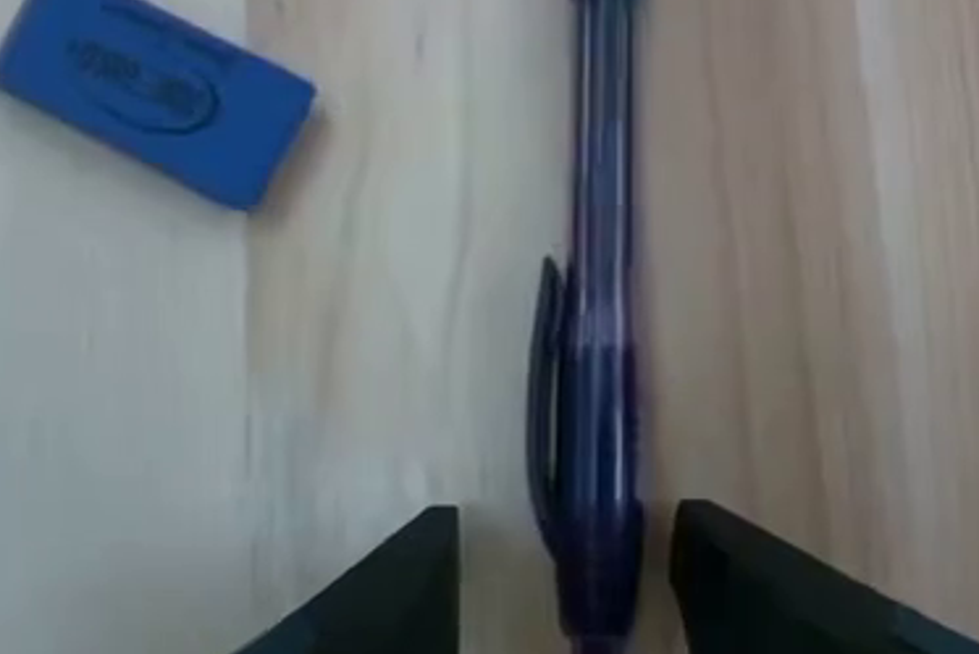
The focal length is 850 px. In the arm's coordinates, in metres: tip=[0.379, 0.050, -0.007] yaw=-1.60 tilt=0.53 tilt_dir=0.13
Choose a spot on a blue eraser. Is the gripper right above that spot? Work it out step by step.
Blue eraser: pixel (150, 90)
Where the gripper would land: (565, 540)
Error right in the image ≈ -0.056 m
Error up in the image ≈ 0.061 m
Image right, in the arm's axes = (cos(yaw), sin(yaw)) = (cos(-1.60), sin(-1.60)) = (-0.029, -1.000)
Image up, in the arm's axes = (-sin(yaw), cos(yaw)) = (1.000, -0.029)
Move = error right * image right + error up * image up = -0.056 * (-0.029, -1.000) + 0.061 * (1.000, -0.029) = (0.063, 0.054) m
Target = tip + move = (0.379, 0.050) + (0.063, 0.054) = (0.442, 0.104) m
Length of the move = sqrt(0.063^2 + 0.054^2) = 0.083 m
Lined up (within 0.02 m)? 0.083 >= 0.02, so no
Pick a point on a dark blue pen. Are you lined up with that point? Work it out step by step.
Dark blue pen: pixel (597, 384)
Where the gripper would land: (565, 540)
Error right in the image ≈ 0.004 m
Error up in the image ≈ 0.019 m
Image right, in the arm's axes = (cos(yaw), sin(yaw)) = (cos(-1.60), sin(-1.60)) = (-0.029, -1.000)
Image up, in the arm's axes = (-sin(yaw), cos(yaw)) = (1.000, -0.029)
Move = error right * image right + error up * image up = 0.004 * (-0.029, -1.000) + 0.019 * (1.000, -0.029) = (0.019, -0.005) m
Target = tip + move = (0.379, 0.050) + (0.019, -0.005) = (0.398, 0.045) m
Length of the move = sqrt(0.019^2 + (-0.005)^2) = 0.01965 m
Lined up (within 0.02 m)? 0.01965 < 0.02, so yes
